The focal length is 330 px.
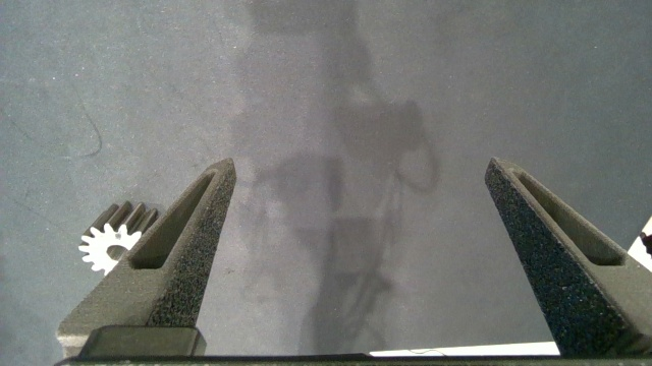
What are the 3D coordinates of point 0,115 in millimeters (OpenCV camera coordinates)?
(-209, -43, 208)

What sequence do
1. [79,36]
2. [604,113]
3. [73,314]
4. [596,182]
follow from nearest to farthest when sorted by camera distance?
[73,314], [79,36], [604,113], [596,182]

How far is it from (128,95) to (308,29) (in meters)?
0.121

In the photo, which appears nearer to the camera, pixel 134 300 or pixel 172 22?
pixel 134 300

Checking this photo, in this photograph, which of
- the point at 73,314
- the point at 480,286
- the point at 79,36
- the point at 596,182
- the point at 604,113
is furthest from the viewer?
the point at 480,286

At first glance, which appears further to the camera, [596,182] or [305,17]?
[596,182]

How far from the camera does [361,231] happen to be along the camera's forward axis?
27.8 centimetres

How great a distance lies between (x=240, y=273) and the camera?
0.288 metres

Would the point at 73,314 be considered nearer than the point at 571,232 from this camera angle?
Yes

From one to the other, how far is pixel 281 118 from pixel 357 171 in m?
0.069

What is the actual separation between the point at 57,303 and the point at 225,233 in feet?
0.543

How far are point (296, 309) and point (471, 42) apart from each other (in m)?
0.266

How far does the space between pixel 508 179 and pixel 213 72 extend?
180 millimetres

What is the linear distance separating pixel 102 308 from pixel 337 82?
0.186m

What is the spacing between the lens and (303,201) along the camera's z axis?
0.851 ft

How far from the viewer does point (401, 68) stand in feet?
0.717

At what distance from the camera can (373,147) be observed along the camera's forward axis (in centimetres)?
24.3

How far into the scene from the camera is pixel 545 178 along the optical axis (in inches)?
10.65

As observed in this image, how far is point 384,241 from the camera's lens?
0.939 ft

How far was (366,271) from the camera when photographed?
30.0 cm

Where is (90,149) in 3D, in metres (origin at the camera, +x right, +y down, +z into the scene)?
(-0.164, -0.023, 0.224)

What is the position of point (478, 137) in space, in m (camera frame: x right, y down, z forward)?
(0.111, -0.034, 0.248)

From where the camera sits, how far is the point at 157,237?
85 millimetres
